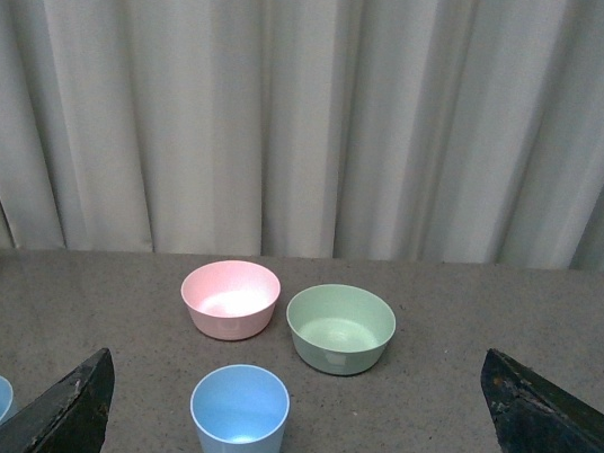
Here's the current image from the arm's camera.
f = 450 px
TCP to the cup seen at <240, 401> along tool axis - 20.7 centimeters
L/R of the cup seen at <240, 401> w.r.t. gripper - left
